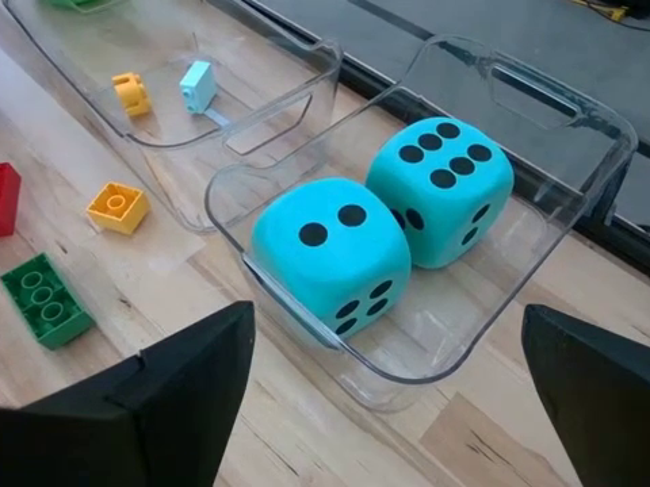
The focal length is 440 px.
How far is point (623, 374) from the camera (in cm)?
7.2
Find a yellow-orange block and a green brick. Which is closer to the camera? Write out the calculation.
Yellow-orange block: pixel (119, 207), depth ≈ 34.3 cm
Green brick: pixel (58, 319), depth ≈ 29.1 cm
Compare the depths: 29.1 < 34.3
Closer: green brick
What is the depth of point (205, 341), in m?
0.081
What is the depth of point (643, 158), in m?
1.771
